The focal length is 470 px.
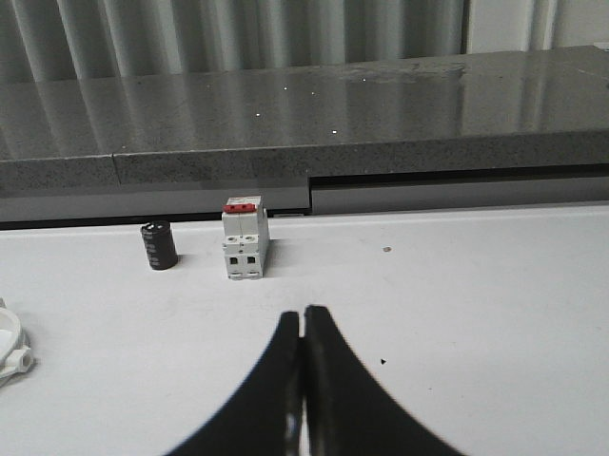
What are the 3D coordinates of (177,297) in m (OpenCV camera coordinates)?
(-0.121, 0.079, 0.459)

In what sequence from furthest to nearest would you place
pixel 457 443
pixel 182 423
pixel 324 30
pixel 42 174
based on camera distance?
pixel 324 30
pixel 42 174
pixel 182 423
pixel 457 443

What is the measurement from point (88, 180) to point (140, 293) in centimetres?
18.7

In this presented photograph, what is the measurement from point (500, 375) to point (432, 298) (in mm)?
98

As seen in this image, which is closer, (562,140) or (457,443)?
(457,443)

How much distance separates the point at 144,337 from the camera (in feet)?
1.344

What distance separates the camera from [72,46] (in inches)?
40.24

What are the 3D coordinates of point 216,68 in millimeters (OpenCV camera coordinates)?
(-190, -332, 1054)

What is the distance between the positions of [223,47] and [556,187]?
73.2 centimetres

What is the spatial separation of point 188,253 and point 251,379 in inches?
18.52

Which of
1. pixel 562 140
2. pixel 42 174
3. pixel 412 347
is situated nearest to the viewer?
pixel 412 347

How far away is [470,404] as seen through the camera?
0.320m

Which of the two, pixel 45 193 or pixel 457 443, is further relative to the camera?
pixel 45 193

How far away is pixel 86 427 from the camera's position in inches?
12.89

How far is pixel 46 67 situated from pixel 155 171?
682 mm

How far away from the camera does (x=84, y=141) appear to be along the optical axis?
0.621m

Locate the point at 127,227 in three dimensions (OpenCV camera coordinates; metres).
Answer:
(-0.224, 0.014, 0.608)

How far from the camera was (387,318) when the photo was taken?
407mm

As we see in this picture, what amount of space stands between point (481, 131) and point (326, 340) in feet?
1.670

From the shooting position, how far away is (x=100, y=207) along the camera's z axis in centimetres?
61.0

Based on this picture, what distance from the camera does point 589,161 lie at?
53.6 centimetres

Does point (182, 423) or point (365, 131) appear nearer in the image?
point (182, 423)

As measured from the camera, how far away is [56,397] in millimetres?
355
